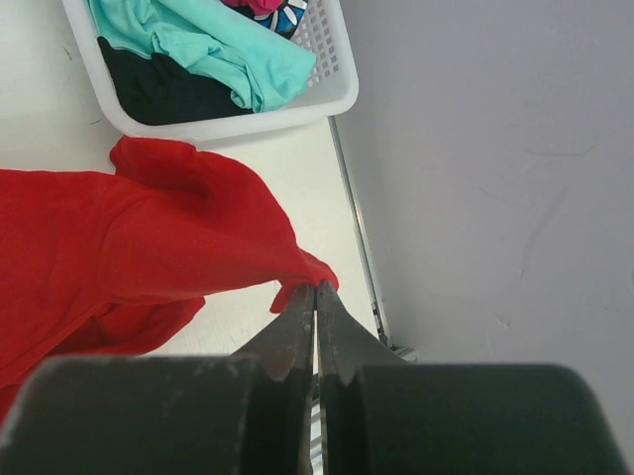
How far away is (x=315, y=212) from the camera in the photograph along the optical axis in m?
0.515

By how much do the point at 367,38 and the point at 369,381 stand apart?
55.8 cm

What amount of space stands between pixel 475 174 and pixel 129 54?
0.362 m

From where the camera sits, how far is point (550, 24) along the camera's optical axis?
333 mm

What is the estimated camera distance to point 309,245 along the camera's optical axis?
50.8cm

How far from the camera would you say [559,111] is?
0.344 meters

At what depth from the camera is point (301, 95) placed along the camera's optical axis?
1.480ft

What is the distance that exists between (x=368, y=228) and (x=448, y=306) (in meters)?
0.168

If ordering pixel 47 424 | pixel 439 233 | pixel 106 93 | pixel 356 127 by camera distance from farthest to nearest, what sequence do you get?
pixel 356 127 > pixel 439 233 > pixel 106 93 > pixel 47 424

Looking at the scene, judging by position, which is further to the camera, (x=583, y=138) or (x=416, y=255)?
(x=416, y=255)

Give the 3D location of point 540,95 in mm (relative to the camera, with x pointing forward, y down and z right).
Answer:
(354, -136, 205)

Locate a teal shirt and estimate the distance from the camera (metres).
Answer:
(218, 45), 0.379 metres

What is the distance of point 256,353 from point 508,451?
0.057m

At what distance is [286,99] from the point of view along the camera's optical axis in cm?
40.9

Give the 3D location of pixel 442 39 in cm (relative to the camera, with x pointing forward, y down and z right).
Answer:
(42.0, -22.3, 13.6)

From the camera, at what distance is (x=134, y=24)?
1.126 ft

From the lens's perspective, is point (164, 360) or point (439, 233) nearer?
point (164, 360)

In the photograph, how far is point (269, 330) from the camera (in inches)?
3.70

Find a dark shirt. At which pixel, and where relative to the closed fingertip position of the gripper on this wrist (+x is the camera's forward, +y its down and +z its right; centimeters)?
(158, 95), offset (16.8, -13.9, -13.0)
